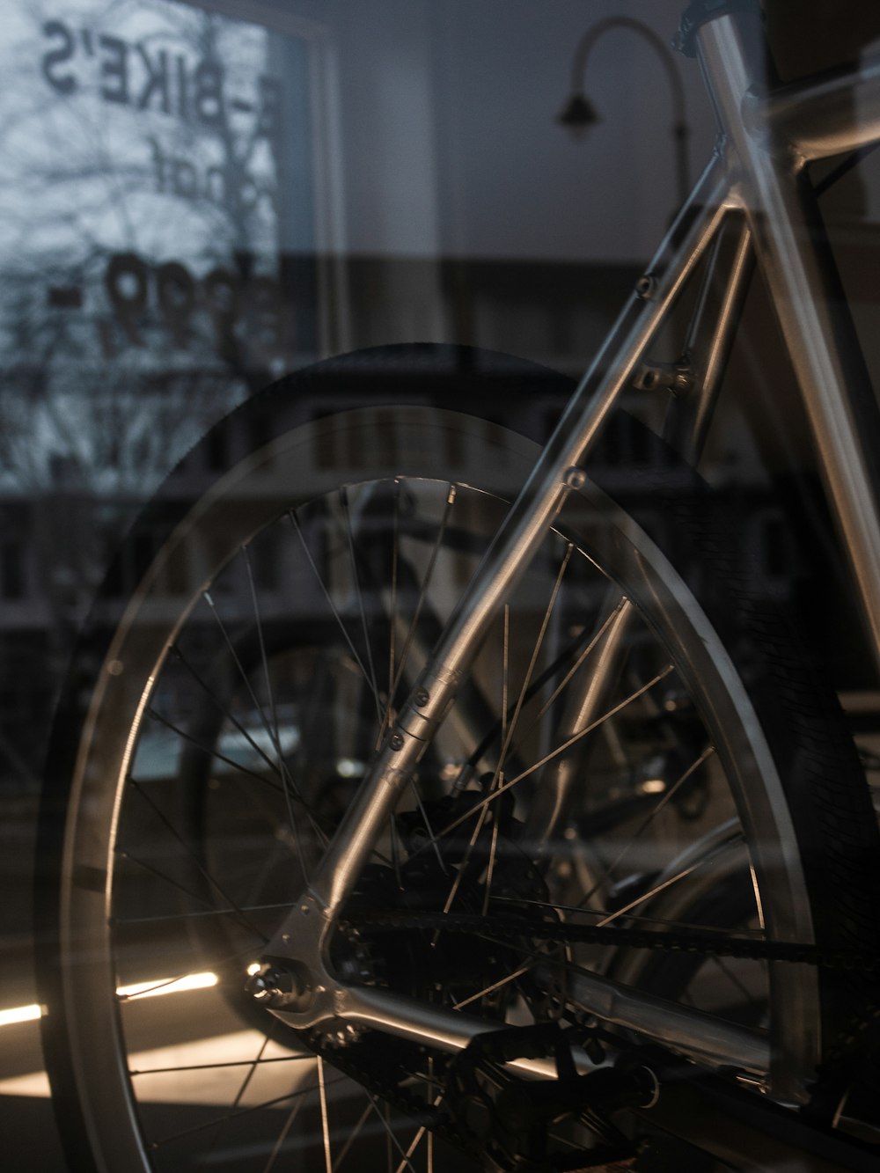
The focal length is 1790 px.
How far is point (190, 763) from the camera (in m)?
1.648
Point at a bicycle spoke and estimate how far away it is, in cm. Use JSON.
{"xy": [275, 717], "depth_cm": 117.5}
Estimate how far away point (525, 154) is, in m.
1.396
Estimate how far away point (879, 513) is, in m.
0.912
